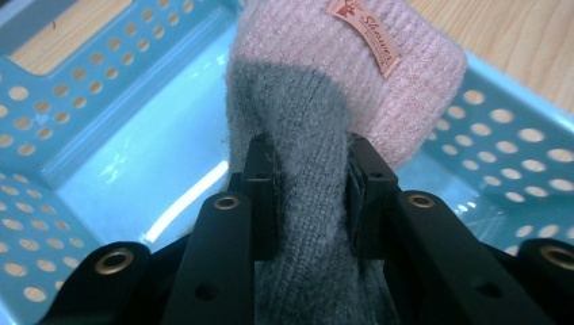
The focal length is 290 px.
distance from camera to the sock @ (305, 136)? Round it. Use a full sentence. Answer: From the lens, the sock @ (305, 136) is about 3 inches away.
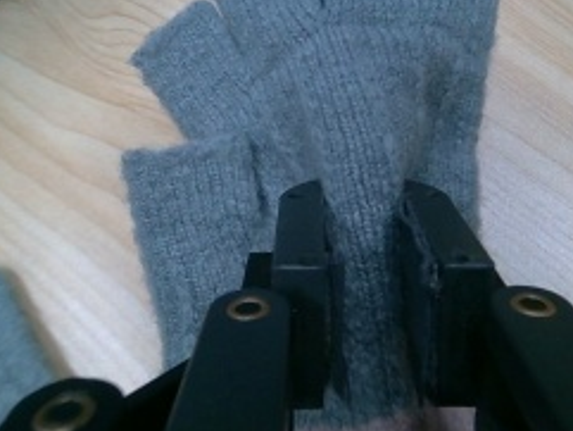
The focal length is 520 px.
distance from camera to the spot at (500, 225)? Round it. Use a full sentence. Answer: From the lens, the spot at (500, 225) is about 7 inches away.
